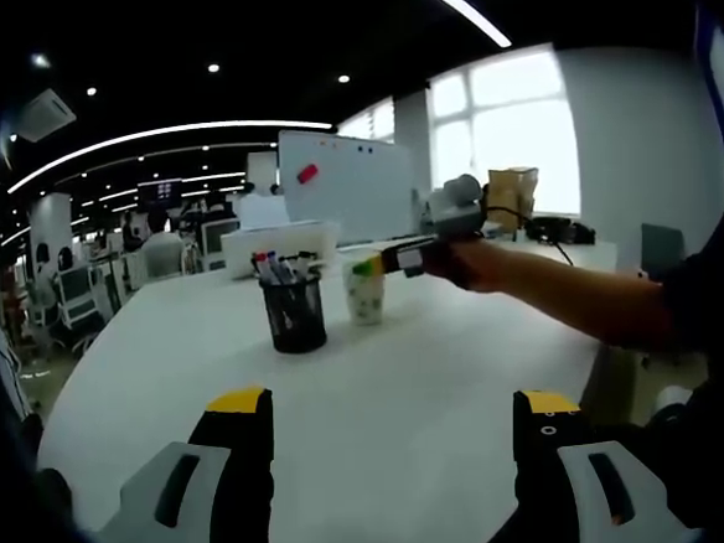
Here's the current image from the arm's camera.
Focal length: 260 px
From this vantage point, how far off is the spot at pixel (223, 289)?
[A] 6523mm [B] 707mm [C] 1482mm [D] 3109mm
B
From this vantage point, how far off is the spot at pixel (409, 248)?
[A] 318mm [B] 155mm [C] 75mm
A
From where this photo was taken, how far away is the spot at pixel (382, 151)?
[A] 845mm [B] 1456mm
B
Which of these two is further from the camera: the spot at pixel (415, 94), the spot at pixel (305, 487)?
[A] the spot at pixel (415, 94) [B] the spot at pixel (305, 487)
A
